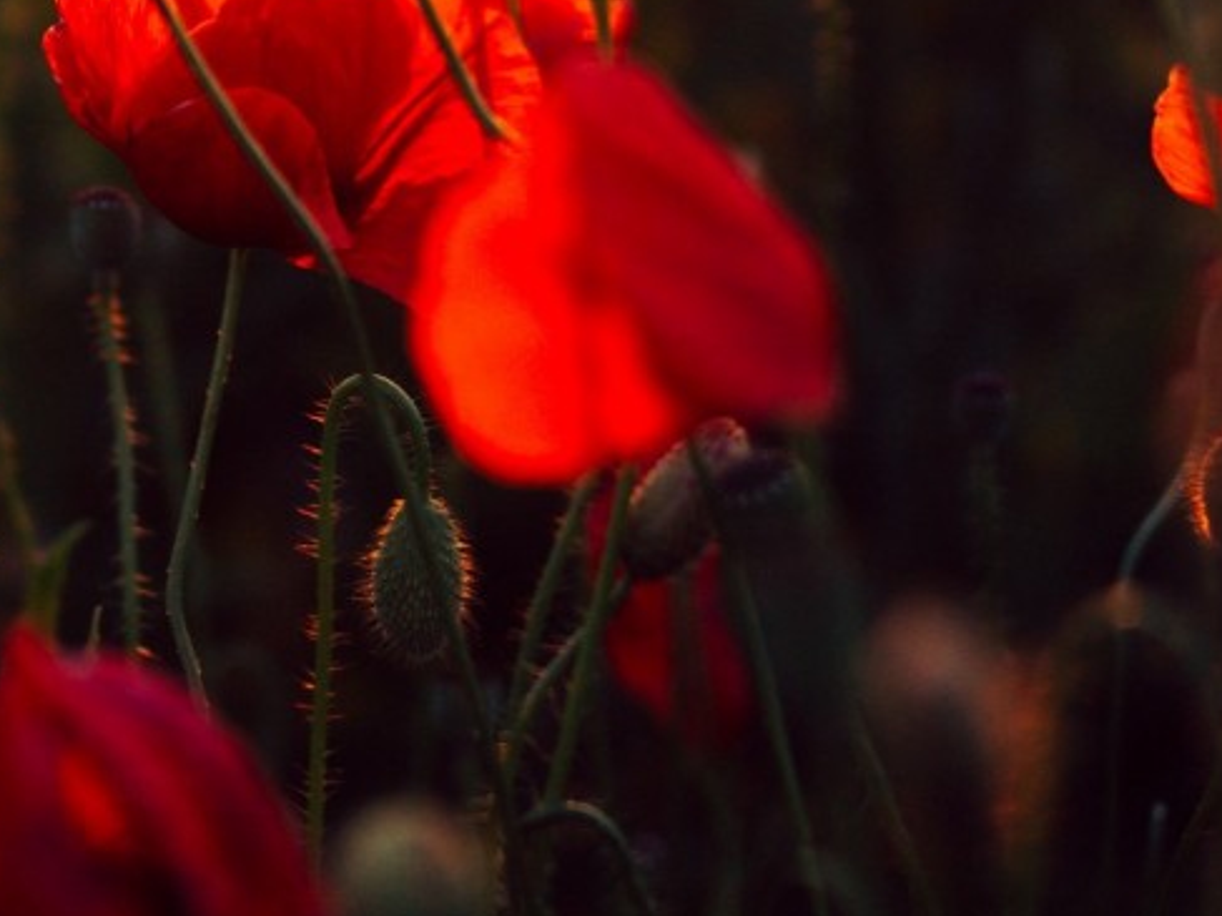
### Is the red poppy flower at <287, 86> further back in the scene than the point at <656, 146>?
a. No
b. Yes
b.

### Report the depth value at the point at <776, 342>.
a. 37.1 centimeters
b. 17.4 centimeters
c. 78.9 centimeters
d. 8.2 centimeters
a.

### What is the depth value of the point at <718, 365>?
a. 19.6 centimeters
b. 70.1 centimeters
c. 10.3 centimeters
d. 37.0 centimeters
d.

